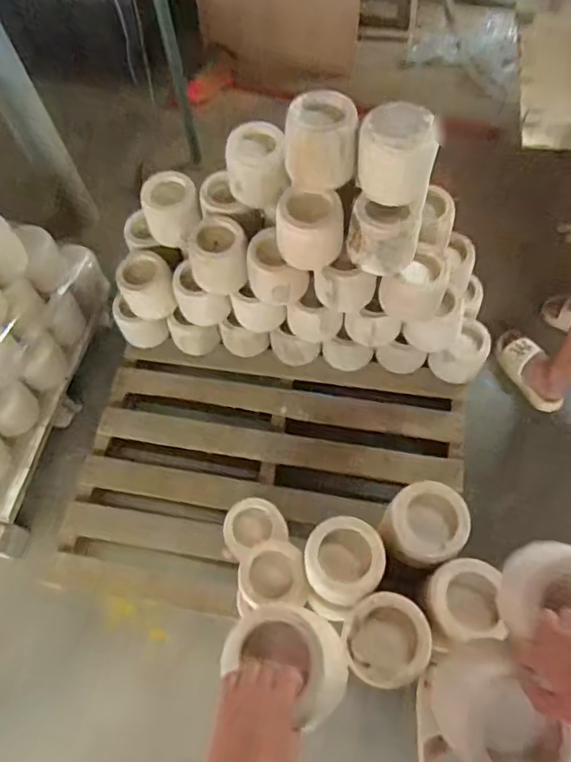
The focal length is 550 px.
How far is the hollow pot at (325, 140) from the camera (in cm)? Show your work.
Edge pixels: (320, 89), (320, 191)
Real span ≈ 18.5 cm
Apparent span = 191 - 89 = 102 px
Distance = focal length × real span / apparent span = 550 × 18.5 / 102 = 99.8 cm
